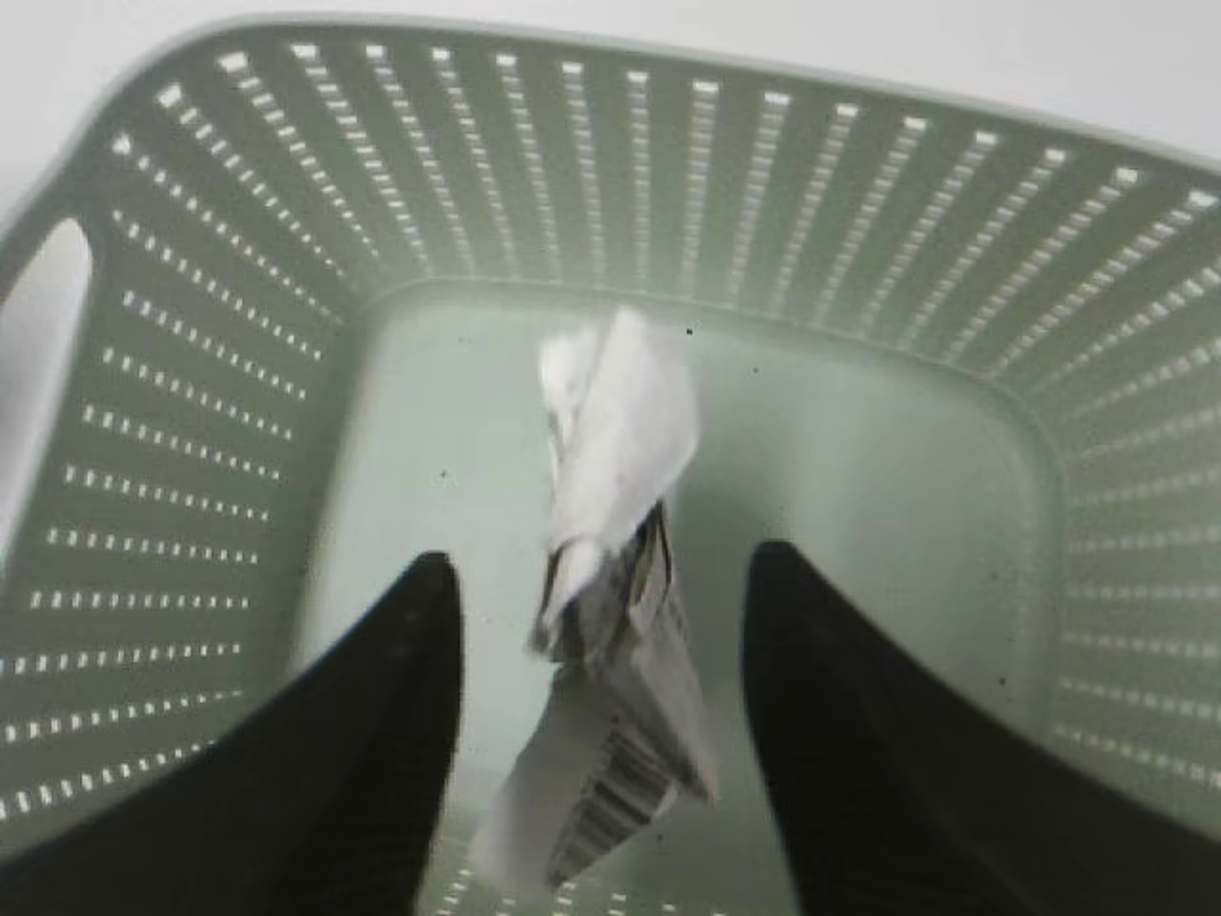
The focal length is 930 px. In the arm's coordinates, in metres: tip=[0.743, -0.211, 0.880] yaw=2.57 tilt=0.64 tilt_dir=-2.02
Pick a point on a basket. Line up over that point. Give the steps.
Basket: at (764, 172)
Where the gripper would land: (634, 618)
Offset right in the image: about 0.027 m
Offset up in the image: about 0.077 m
Image right, in the arm's axes = (cos(yaw), sin(yaw)) = (cos(2.57), sin(2.57)) = (-0.841, 0.541)
Image up, in the arm's axes = (-sin(yaw), cos(yaw)) = (-0.541, -0.841)
Move = offset right * image right + offset up * image up = 0.027 * (-0.841, 0.541) + 0.077 * (-0.541, -0.841) = (-0.064, -0.050) m
New position = tip + move = (0.743, -0.211) + (-0.064, -0.050) = (0.679, -0.261) m
Distance to move = sqrt((-0.064)^2 + (-0.050)^2) = 0.081 m
Lined up already (within 0.02 m)? 0.081 >= 0.02, so no
